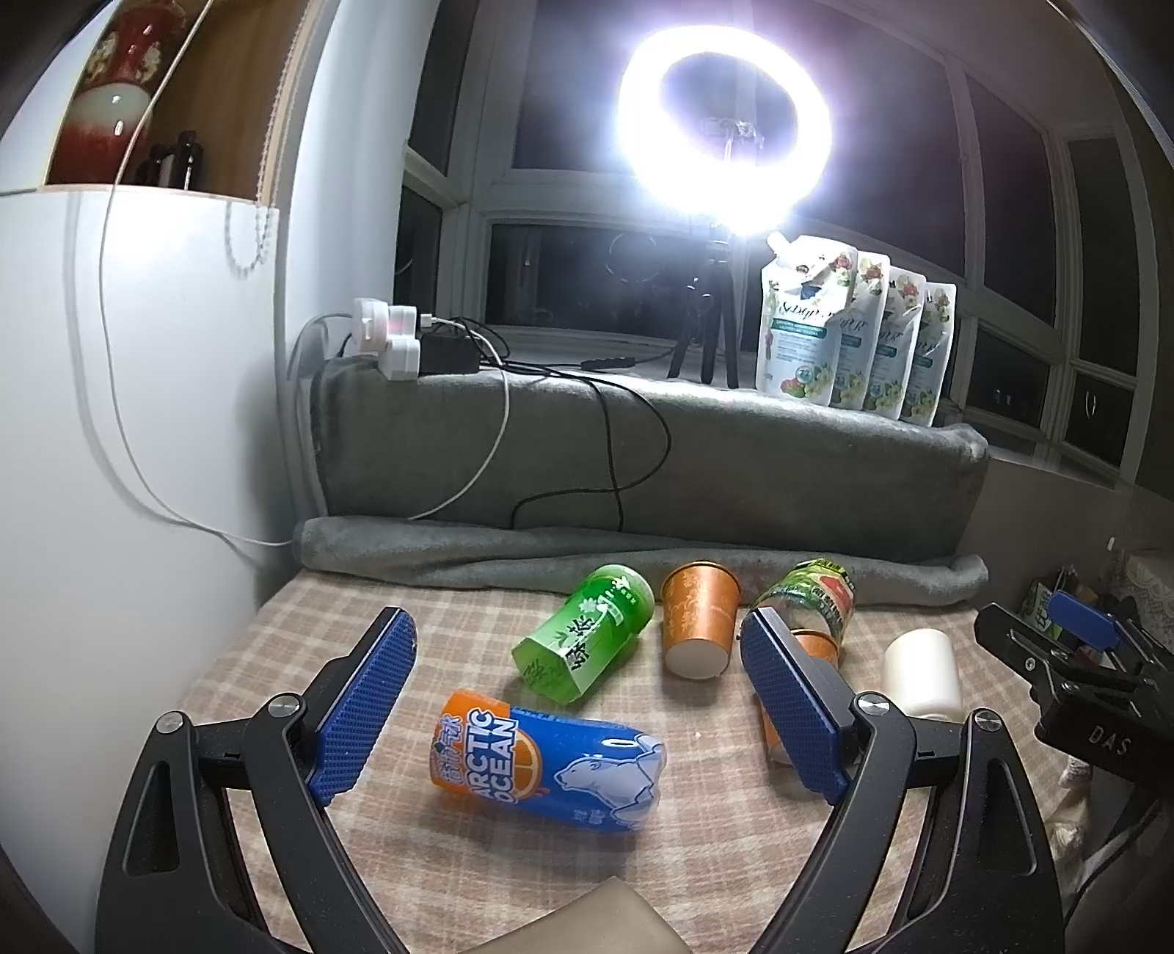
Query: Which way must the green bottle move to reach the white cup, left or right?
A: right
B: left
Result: A
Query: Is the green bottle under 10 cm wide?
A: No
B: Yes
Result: B
